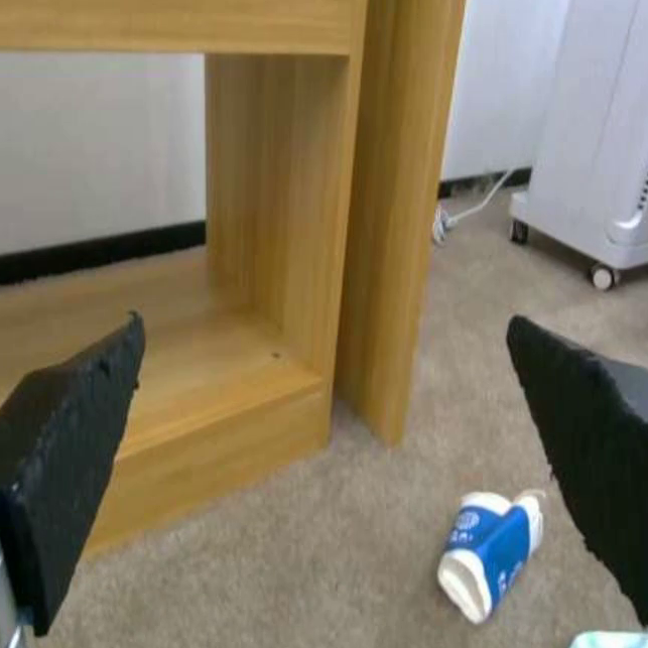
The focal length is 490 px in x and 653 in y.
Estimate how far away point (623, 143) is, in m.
1.08
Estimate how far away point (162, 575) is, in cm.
53.6
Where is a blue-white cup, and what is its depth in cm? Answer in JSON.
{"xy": [492, 554], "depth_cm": 51.0}
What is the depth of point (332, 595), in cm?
53.1
